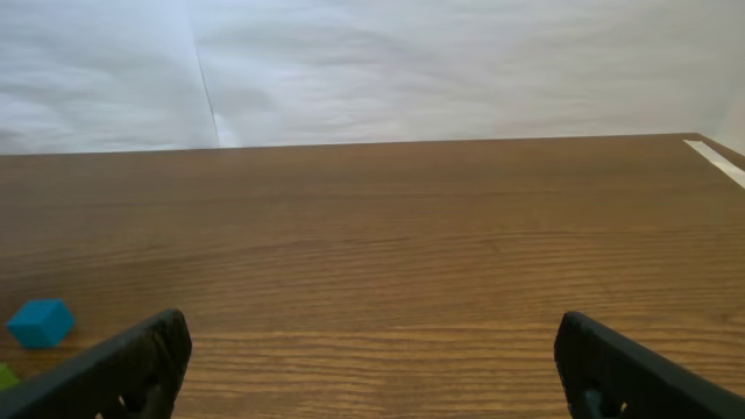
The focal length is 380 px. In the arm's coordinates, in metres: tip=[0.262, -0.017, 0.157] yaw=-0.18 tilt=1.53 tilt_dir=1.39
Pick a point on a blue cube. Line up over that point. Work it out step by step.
Blue cube: pixel (41, 324)
Spot straight below the gripper: below the picture
Offset right in the picture ≈ -0.267 m
Offset up in the picture ≈ 0.137 m
Picture right, in the arm's axes = (cos(yaw), sin(yaw)) = (cos(-0.18), sin(-0.18)) = (0.984, -0.179)
Picture up, in the arm's axes = (-sin(yaw), cos(yaw)) = (0.179, 0.984)
Move = offset right × picture right + offset up × picture up = -0.267 × (0.984, -0.179) + 0.137 × (0.179, 0.984) = (-0.238, 0.183) m
Target = tip + move = (0.262, -0.017) + (-0.238, 0.183) = (0.024, 0.166) m
Length of the move = √((-0.238)² + 0.183²) = 0.300 m
Lined up before the move (within 0.02 m)? 0.300 ≥ 0.02, so no
